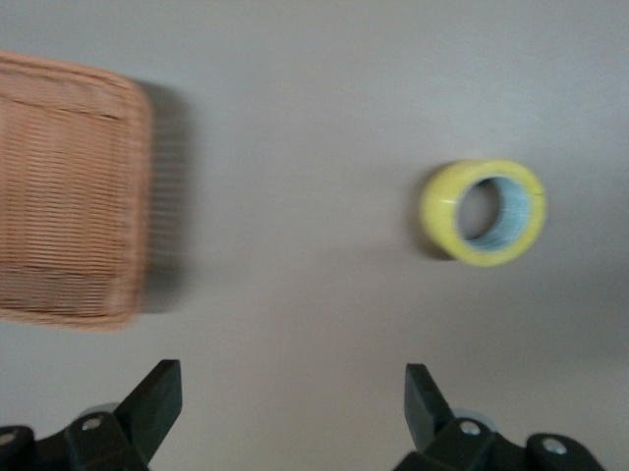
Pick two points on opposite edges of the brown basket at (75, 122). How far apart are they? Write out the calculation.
Real size ≈ 23.9 cm
Edge pixels: (75, 65), (75, 328)
Size in pixels = 328 - 65 = 263 px
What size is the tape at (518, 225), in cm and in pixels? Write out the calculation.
Real size ≈ 10.4 cm
Edge pixels: (483, 160), (483, 265)
Size in pixels = 265 - 160 = 105 px
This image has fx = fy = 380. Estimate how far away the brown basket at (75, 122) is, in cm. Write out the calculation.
Depth = focal length × real size / size in pixels = 380 × 23.9 / 263 = 34.5 cm
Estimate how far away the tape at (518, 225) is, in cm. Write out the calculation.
Depth = focal length × real size / size in pixels = 380 × 10.4 / 105 = 37.6 cm
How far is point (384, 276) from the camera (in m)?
0.44
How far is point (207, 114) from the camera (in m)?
0.39
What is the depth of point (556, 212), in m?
0.43
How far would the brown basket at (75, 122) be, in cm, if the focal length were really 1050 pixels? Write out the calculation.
Depth = focal length × real size / size in pixels = 1050 × 23.9 / 263 = 95.4 cm
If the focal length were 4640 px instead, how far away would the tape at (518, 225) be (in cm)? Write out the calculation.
Depth = focal length × real size / size in pixels = 4640 × 10.4 / 105 = 459.6 cm
